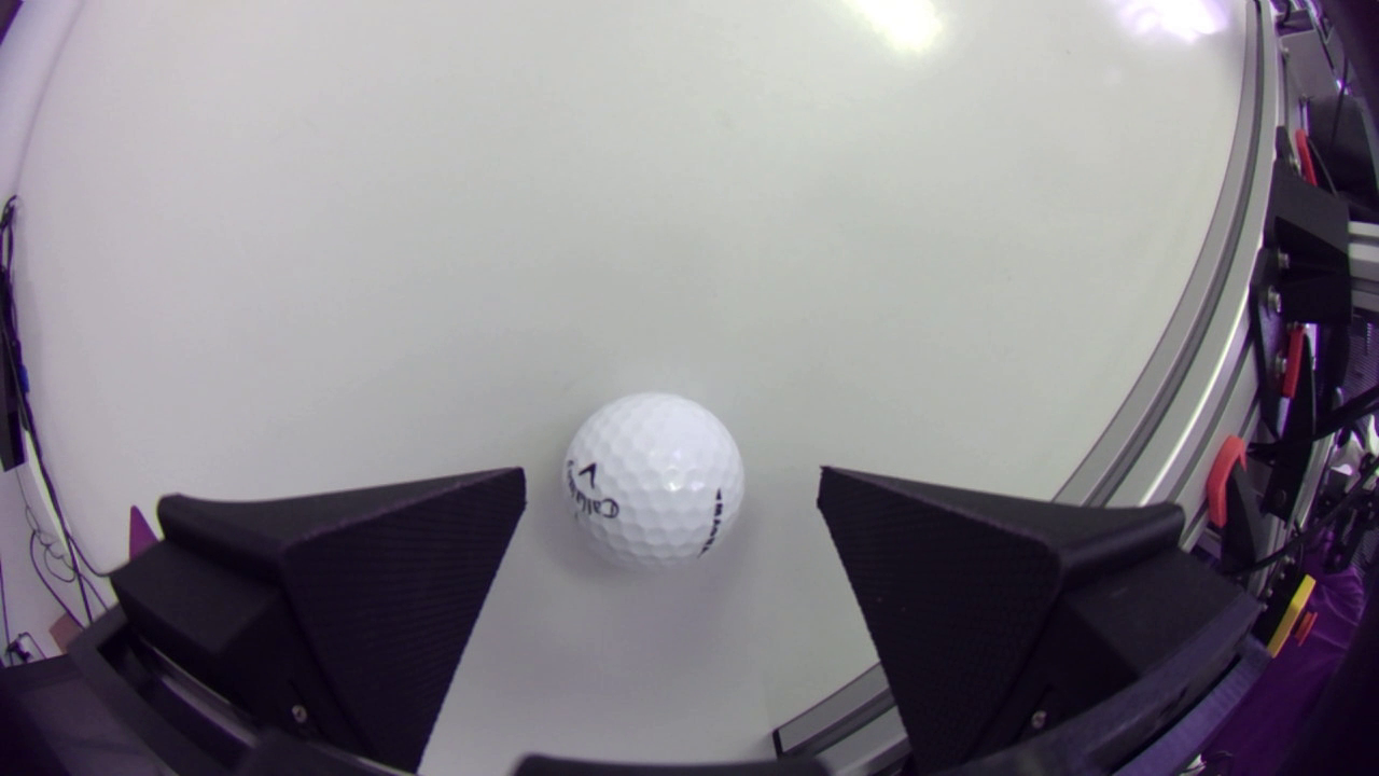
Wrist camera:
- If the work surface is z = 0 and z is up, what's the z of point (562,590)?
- 0.0 centimeters
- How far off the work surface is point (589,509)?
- 3.9 centimeters
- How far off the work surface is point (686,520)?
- 4.1 centimeters
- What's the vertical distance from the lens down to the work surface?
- 13.0 centimeters
